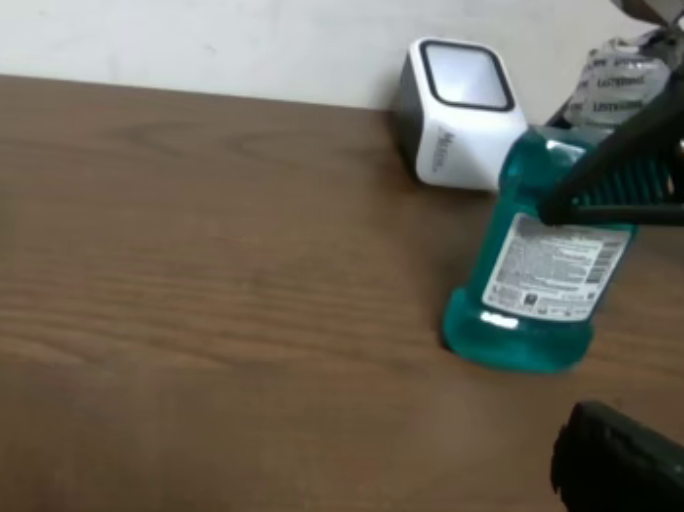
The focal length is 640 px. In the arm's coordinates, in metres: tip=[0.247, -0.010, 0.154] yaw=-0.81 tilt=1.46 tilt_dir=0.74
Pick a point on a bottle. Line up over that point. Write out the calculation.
Bottle: at (518, 327)
Where the gripper would land: below the image
Gap right in the image ≈ 0.167 m
Gap up in the image ≈ 0.190 m
Image right, in the arm's axes = (cos(yaw), sin(yaw)) = (cos(-0.81), sin(-0.81)) = (0.689, -0.724)
Image up, in the arm's axes = (-sin(yaw), cos(yaw)) = (0.724, 0.689)
Move = gap right × image right + gap up × image up = 0.167 × (0.689, -0.724) + 0.190 × (0.724, 0.689) = (0.253, 0.010) m
New position = tip + move = (0.247, -0.010) + (0.253, 0.010) = (0.500, 0.000) m
Length of the move = √(0.253² + 0.010²) = 0.253 m
Lined up to begin with (within 0.02 m)? 0.253 ≥ 0.02, so no
